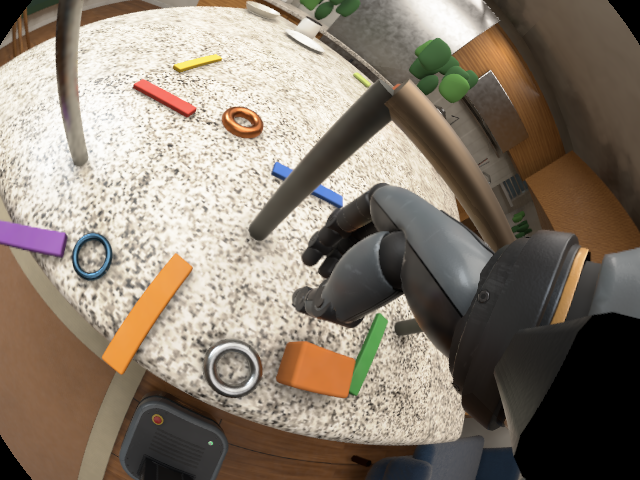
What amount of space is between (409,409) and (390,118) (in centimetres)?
51.3

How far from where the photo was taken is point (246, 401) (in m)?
0.218

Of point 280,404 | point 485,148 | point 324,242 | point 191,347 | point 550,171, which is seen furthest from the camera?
point 485,148

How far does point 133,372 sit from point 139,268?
3.276 ft

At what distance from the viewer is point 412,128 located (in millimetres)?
146

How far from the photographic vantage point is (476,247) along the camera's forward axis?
0.206 feet

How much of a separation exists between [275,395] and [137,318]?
0.193 metres

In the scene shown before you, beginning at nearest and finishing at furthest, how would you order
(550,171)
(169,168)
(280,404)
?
(280,404) → (169,168) → (550,171)

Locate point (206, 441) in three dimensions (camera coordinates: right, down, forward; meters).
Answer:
(-0.462, 0.820, 0.573)

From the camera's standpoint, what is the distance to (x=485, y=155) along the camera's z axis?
93.71 inches

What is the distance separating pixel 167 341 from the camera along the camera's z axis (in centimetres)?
19.7

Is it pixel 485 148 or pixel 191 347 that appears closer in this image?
pixel 191 347

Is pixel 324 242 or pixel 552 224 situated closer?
pixel 324 242

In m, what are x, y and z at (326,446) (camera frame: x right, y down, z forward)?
(0.042, 1.348, 1.038)

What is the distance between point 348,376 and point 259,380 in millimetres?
116

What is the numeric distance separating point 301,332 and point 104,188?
13.77 inches

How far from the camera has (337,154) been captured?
185 mm

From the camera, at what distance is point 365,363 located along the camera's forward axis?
0.331 meters

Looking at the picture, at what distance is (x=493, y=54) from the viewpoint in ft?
4.208

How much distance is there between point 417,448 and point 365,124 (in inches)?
60.46

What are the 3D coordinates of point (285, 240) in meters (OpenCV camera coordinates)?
(-0.054, 0.001, 0.353)

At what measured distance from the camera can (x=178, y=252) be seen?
24.6 cm

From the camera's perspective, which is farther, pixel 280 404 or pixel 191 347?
pixel 280 404
